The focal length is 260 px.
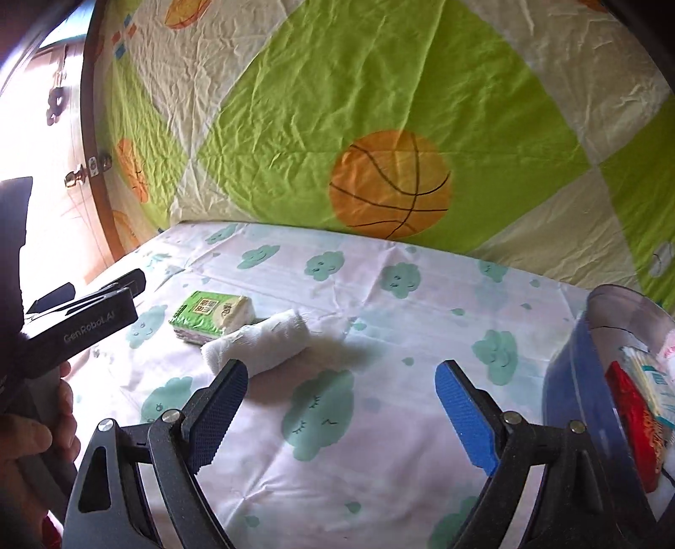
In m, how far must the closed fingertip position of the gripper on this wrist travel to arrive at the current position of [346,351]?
0.073

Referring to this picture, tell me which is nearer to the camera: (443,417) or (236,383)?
(236,383)

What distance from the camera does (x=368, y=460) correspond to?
0.130 meters

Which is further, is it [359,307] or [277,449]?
[359,307]

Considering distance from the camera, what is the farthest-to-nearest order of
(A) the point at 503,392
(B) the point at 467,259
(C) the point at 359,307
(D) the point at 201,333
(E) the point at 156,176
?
(E) the point at 156,176 > (B) the point at 467,259 > (C) the point at 359,307 > (D) the point at 201,333 > (A) the point at 503,392

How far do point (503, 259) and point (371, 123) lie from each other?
23.9 cm

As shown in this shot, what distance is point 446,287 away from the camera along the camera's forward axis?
268mm

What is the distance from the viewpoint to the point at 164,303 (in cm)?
25.2

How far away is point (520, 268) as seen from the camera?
11.66 inches

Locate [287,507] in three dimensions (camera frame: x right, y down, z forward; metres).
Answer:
(-0.030, 0.120, 0.104)

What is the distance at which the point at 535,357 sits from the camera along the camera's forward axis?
178 millimetres

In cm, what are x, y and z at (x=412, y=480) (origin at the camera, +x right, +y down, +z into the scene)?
(4.1, 10.9, 11.6)

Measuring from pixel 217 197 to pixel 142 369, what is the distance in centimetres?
30.4

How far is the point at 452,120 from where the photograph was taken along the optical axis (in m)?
0.203

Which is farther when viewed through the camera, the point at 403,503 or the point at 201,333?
the point at 201,333

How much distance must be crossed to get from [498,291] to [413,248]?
12.3cm

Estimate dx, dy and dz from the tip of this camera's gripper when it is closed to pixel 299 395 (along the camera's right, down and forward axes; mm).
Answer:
(-30, 36, 40)

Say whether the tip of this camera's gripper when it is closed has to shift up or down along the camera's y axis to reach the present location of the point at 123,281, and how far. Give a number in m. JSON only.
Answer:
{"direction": "up", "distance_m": 0.043}

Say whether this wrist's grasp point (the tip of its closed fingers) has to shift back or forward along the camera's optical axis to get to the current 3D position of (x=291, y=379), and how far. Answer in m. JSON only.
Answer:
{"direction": "forward", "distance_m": 0.050}

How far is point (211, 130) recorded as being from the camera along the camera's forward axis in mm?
295

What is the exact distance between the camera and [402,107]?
0.212 m

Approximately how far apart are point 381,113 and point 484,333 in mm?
243

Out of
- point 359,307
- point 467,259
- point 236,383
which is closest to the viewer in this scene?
point 236,383

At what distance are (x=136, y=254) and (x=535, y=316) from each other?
2.021ft

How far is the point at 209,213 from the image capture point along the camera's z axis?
1.371 ft

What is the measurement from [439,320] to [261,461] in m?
0.187

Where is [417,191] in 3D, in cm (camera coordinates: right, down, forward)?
(8.8, -11.4, 27.1)
